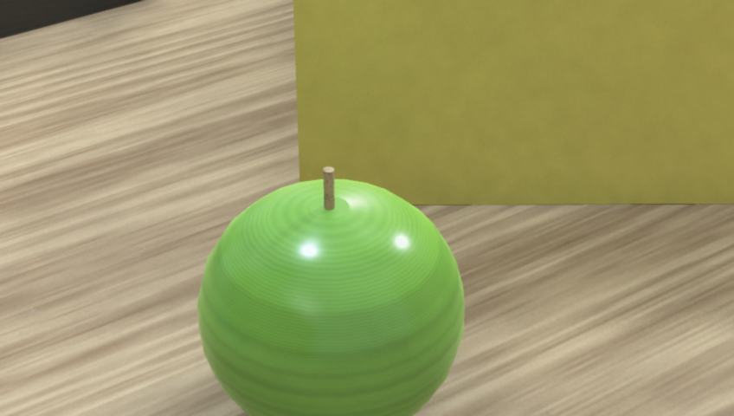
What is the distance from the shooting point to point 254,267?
0.28 meters

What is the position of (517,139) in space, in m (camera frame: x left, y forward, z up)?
(-0.045, 0.375, 0.021)

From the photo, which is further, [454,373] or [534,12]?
[534,12]

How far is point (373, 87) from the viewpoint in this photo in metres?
0.36

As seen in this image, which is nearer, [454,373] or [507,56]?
[454,373]

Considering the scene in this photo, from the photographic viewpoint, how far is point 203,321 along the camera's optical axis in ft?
0.94

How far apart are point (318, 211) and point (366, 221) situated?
0.44 inches

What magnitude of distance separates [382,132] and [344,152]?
0.044 feet

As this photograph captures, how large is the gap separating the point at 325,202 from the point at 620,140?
12.9 cm

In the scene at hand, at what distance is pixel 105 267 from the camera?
363 mm

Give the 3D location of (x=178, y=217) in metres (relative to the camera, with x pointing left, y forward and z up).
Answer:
(0.058, 0.384, -0.003)

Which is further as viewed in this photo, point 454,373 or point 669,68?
point 669,68

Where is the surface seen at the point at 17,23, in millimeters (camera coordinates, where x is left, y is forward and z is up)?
(137, 488, 72)

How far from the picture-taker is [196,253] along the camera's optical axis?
368 millimetres

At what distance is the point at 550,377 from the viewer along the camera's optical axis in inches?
12.72

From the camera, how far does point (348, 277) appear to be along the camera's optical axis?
270 millimetres

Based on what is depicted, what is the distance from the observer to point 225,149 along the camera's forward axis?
418 millimetres

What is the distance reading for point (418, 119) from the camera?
0.37 metres

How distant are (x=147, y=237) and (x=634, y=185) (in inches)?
5.92

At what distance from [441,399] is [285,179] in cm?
11.3

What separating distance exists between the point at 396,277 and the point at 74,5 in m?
0.28
